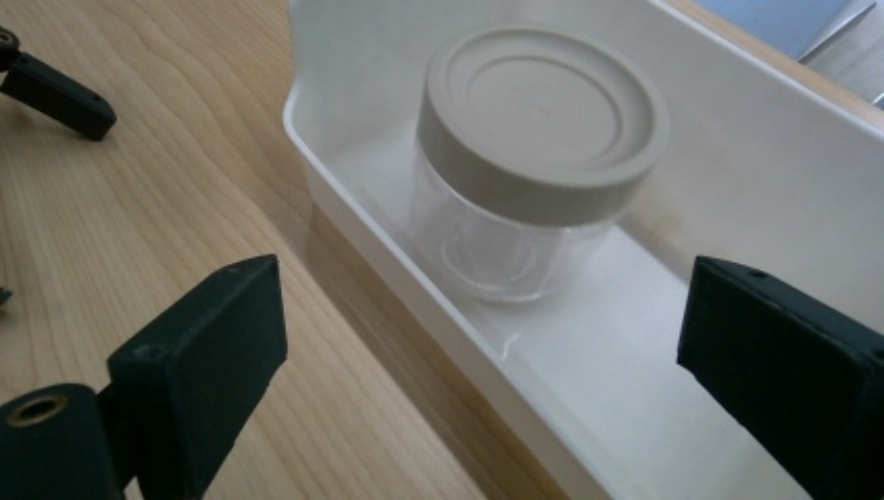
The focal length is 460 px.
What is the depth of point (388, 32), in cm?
20.5
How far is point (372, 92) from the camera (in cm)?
22.0
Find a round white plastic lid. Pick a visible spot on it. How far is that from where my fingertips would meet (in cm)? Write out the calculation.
Where the fingertips would meet: pixel (477, 276), depth ≈ 11.2 cm
Round white plastic lid: pixel (545, 119), depth ≈ 14.7 cm
Forward = object depth − fingertip depth = 14.7 − 11.2 = 3.5 cm
Right of the fingertips ≈ 2.5 cm
Down from the fingertips ≈ -4.9 cm
Straight-line distance = √(forward² + right² + down²) = √(3.5² + 2.5² + (-4.9)²) = 6.5 cm
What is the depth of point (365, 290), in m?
0.20
